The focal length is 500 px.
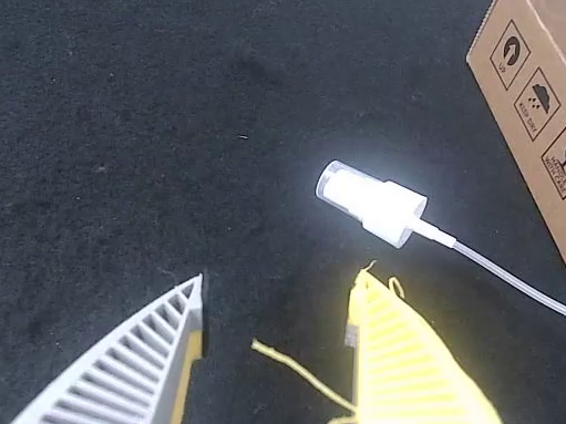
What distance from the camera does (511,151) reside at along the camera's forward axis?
24.6cm

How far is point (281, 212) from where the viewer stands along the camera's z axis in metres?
0.220

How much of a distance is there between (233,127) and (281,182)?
1.55 inches

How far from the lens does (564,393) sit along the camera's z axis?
0.621 ft

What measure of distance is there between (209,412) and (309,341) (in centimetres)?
4.4

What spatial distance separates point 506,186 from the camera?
0.237 m

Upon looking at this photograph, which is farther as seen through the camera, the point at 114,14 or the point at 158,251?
the point at 114,14

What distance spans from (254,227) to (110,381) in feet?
0.421

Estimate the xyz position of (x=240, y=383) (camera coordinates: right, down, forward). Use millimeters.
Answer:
(-15, 62, 180)

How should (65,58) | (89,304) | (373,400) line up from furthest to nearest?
(65,58) > (89,304) > (373,400)

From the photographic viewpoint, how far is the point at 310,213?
0.221 metres

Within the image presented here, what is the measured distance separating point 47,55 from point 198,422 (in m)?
0.201

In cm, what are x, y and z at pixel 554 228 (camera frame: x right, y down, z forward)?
(11.7, 0.7, 22.2)

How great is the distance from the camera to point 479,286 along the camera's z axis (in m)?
0.209

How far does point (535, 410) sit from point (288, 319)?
94 millimetres

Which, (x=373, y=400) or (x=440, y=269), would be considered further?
(x=440, y=269)

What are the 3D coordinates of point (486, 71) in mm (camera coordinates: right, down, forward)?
(102, -71, 259)

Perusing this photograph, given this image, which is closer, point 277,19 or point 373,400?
point 373,400

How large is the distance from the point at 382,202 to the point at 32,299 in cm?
14.4

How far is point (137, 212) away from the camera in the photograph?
214mm

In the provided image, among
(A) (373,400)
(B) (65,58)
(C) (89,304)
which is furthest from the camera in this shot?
(B) (65,58)

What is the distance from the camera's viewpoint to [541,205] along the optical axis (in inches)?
9.00

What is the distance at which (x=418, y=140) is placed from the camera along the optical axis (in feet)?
0.816
